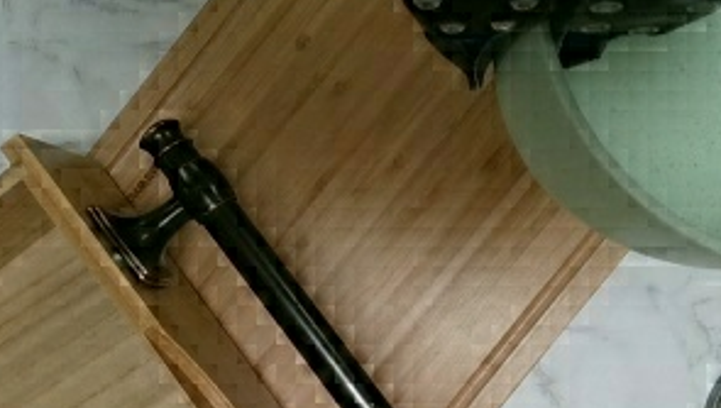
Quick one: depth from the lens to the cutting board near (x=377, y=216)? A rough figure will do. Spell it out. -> forty-six centimetres
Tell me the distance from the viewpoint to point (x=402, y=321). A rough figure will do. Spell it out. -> forty-six centimetres
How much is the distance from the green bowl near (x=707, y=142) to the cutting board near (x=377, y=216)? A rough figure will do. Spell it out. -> twenty-eight centimetres
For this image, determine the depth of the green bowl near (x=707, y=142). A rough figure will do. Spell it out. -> nineteen centimetres
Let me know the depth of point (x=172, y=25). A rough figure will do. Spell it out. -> fifty centimetres
